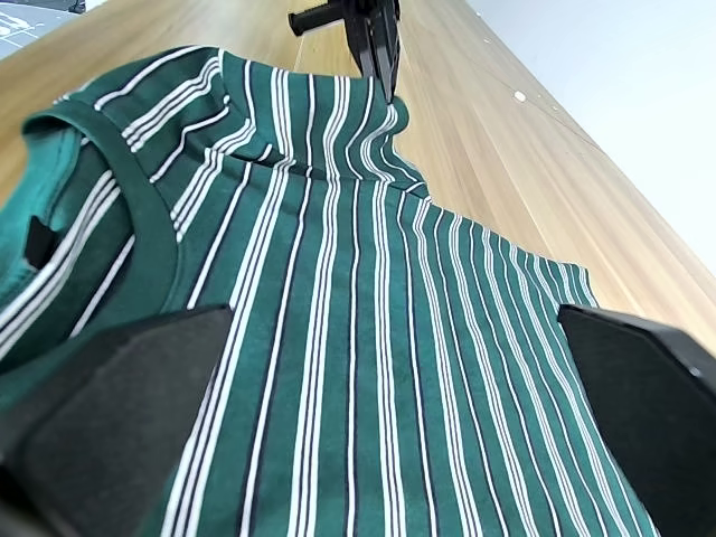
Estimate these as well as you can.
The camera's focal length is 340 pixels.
Work out how far the collar near (140, 207) is from the camera's viewpoint. [cm] Number only. 16.8
Depth of point (389, 218) minus depth of point (150, 414) in cm? Number only. 21.6
Camera-to-point (613, 496) range in cm? Number only. 21.7
Please report the distance between the lens and point (444, 112). [cm] Number only. 48.9
Measure the straight-line distance from point (227, 314) to the collar near (140, 207). [cm] Number only. 12.0
the depth at point (227, 314) in cm? Number only. 8.8
